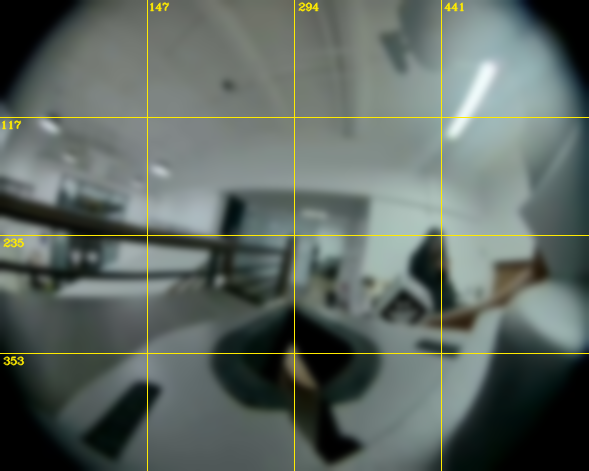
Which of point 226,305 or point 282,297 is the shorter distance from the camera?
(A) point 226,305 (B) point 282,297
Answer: A
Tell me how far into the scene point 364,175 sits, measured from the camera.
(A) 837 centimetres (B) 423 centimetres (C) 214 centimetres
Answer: C
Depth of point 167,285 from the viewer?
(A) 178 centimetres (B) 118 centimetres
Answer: A
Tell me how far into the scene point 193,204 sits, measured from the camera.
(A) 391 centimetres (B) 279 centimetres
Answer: A
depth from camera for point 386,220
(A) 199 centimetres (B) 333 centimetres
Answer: A
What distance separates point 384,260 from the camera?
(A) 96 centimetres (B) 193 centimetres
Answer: B
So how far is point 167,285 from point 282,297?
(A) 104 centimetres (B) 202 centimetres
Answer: B
